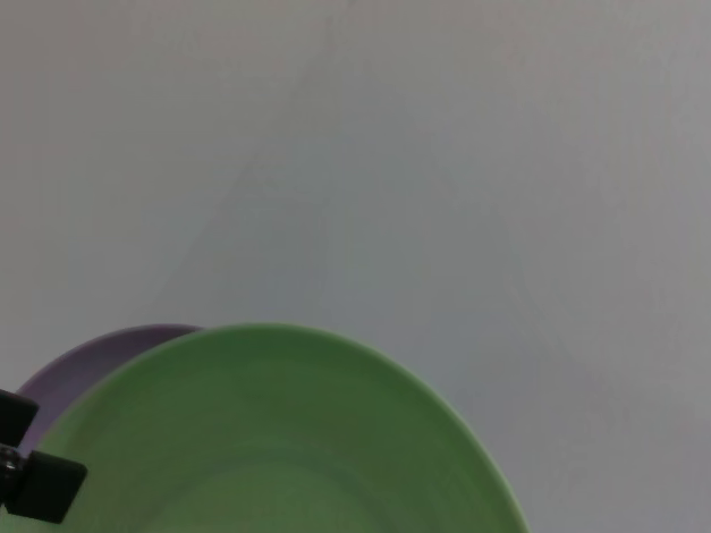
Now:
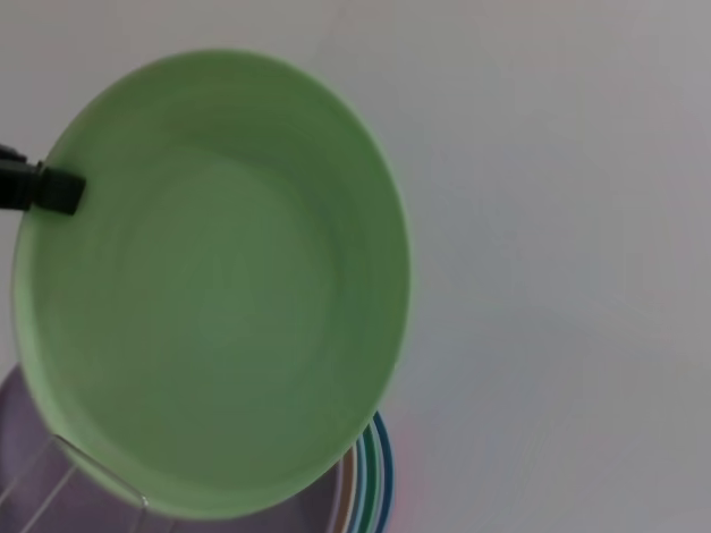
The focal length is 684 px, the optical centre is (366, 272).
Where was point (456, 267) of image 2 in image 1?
[442, 299]
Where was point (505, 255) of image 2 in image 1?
[489, 290]
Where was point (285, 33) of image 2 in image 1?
[277, 59]
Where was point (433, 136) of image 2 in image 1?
[422, 169]
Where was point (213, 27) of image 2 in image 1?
[205, 50]
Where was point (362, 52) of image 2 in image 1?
[353, 82]
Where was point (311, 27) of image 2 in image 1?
[303, 55]
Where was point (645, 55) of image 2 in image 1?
[630, 98]
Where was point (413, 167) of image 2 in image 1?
[401, 198]
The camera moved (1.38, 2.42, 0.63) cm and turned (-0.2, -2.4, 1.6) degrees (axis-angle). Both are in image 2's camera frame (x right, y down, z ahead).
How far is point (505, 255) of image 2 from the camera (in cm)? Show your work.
Same point in image 1: (489, 290)
Lens distortion: small
With the camera's turn undone = (489, 290) rotated by (0.2, 2.4, -1.6) degrees = (519, 284)
Parallax in y = 284 - 255 = 29 px
Pixels from centre = 284 - 272 = 12 px
Depth = (focal length * move down - pixels from centre * move ahead) / parallax = (684 * 2.42 - 12 * 0.63) / 29 = (1655.28 - 7.56) / 29 = 1647.72 / 29 = 56.8 cm
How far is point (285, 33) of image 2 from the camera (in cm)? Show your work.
Same point in image 1: (277, 59)
Lens distortion: small
With the camera's turn undone = (277, 59) rotated by (0.2, 2.4, -1.6) degrees = (300, 60)
Parallax in y = 60 - 33 = 27 px
Pixels from centre = 60 - 272 = -212 px
Depth = (focal length * move down - pixels from centre * move ahead) / parallax = (684 * 2.42 - (-212) * 0.63) / 27 = (1655.28 - (-133.56)) / 27 = 1788.84 / 27 = 66.3 cm
